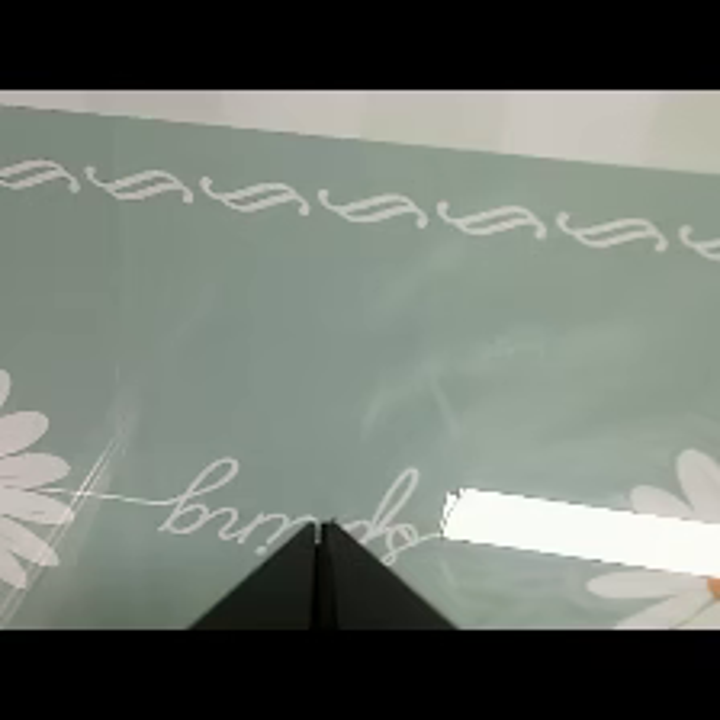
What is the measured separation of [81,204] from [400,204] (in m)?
0.10

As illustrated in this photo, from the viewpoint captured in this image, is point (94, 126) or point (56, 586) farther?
point (56, 586)

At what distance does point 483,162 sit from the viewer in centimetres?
21.8

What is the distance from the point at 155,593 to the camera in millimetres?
300

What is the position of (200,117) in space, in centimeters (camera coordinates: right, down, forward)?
(-3.3, -8.4, 22.0)

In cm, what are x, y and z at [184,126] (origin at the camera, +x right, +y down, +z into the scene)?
(-3.8, -8.2, 22.1)

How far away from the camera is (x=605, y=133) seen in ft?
0.69

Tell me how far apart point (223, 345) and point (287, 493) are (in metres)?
0.06

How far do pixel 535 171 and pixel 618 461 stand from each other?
0.10 meters

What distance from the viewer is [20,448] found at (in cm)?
27.8

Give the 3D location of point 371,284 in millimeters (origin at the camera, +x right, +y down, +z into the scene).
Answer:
(19, -38, 237)

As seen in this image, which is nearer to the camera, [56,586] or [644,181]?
[644,181]

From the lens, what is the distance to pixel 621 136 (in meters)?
0.21

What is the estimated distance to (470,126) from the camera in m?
0.21

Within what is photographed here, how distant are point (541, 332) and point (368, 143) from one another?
8.2 centimetres

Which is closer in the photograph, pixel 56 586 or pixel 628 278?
pixel 628 278

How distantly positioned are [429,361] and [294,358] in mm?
46

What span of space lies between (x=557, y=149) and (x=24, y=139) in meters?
0.16

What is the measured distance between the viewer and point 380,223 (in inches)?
9.01

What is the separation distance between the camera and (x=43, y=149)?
22.8 centimetres

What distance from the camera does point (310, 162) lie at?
0.22 metres
